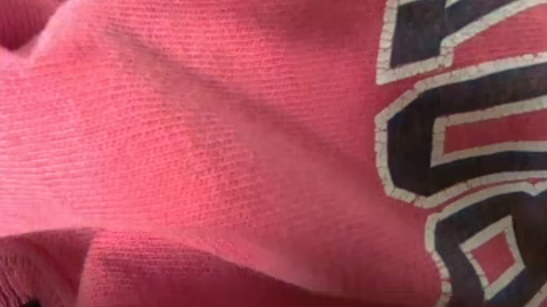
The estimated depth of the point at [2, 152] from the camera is 7.3 cm.
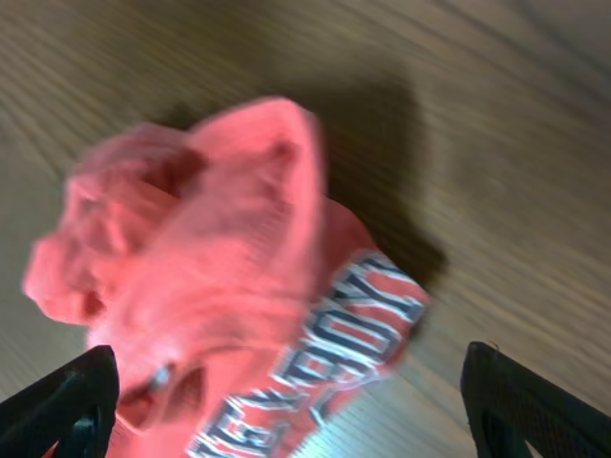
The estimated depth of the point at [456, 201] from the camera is 23.4 cm.
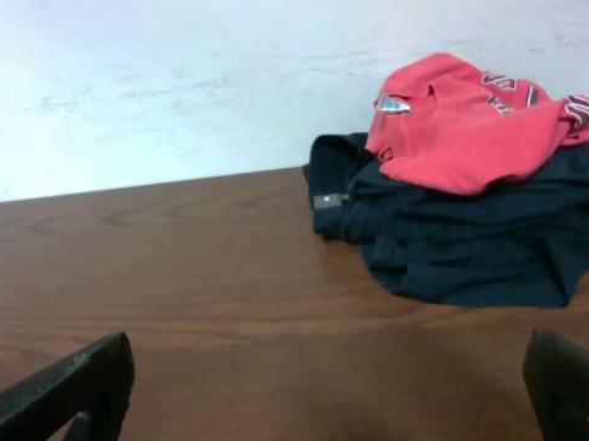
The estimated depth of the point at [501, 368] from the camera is 26.5 cm.
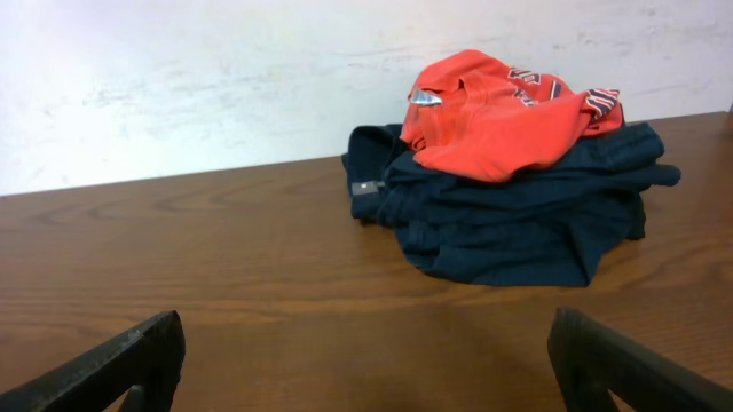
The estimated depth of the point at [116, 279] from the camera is 40.8 cm.
